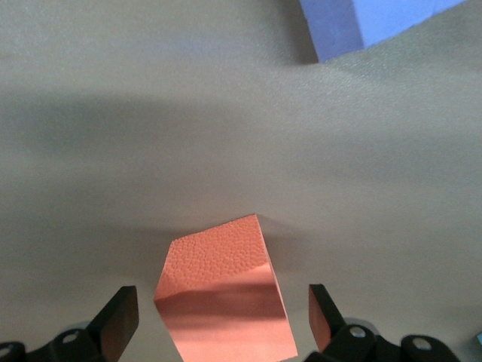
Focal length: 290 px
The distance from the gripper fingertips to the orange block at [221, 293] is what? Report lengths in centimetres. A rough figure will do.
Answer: 3 centimetres.
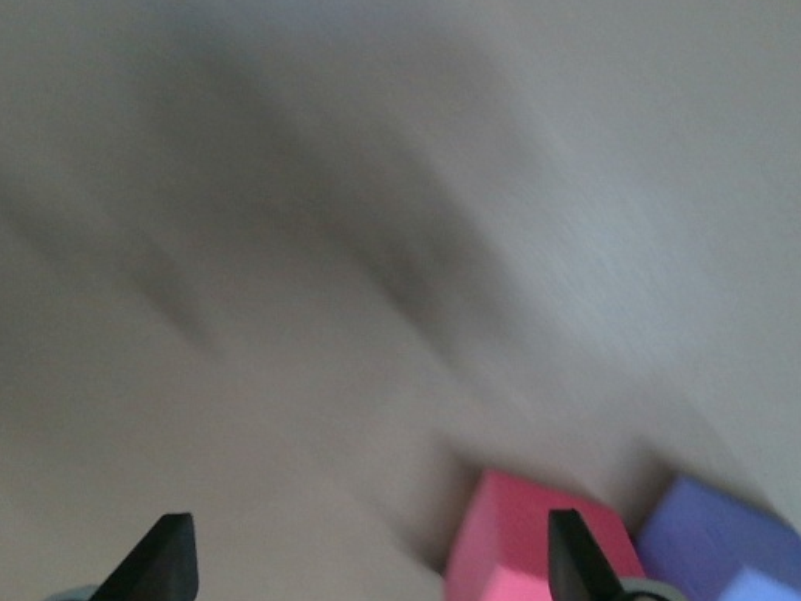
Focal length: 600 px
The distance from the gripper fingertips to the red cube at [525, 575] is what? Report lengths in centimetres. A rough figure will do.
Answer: 7 centimetres.
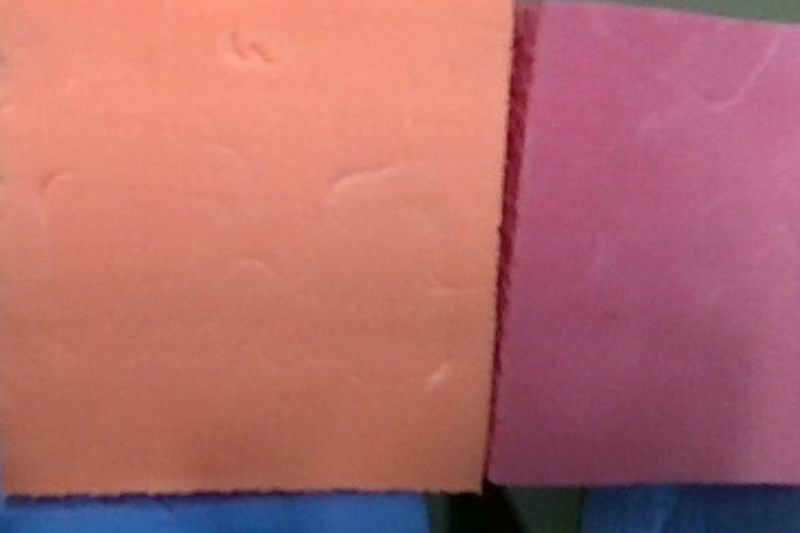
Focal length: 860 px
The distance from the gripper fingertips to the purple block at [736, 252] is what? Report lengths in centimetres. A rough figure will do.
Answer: 10 centimetres.
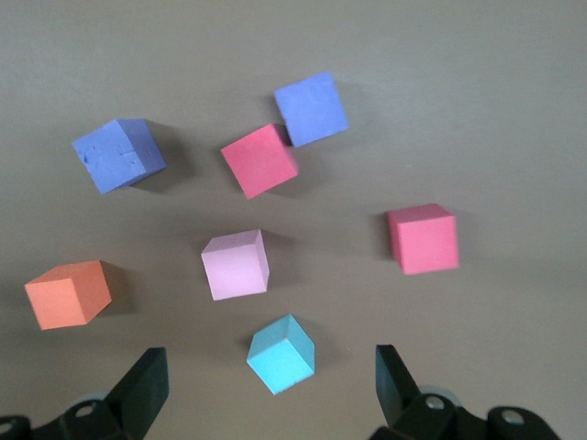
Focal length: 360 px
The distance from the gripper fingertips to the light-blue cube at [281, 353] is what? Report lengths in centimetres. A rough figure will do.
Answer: 28 centimetres.
